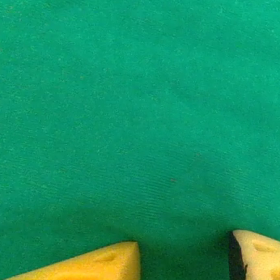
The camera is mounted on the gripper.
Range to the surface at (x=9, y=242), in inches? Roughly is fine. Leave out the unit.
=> 4
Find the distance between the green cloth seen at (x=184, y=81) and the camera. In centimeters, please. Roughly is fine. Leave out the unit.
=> 10
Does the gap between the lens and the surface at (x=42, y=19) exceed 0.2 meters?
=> No
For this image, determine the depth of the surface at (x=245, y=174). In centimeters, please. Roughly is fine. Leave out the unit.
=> 10
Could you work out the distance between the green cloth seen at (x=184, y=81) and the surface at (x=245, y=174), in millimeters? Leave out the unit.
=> 35
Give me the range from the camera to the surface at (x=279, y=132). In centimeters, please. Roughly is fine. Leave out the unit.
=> 10
